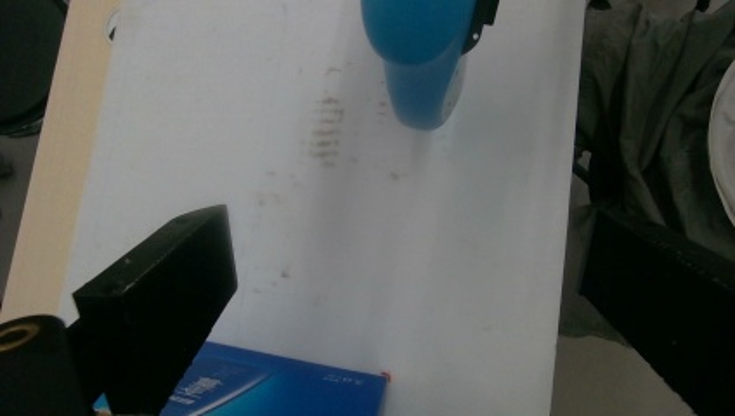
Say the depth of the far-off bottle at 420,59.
about 17.4 centimetres
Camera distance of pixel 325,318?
about 36.1 centimetres
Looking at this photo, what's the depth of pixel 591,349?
about 97.4 centimetres
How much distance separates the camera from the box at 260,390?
about 27.9 centimetres
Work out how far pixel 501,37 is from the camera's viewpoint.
about 37.1 centimetres
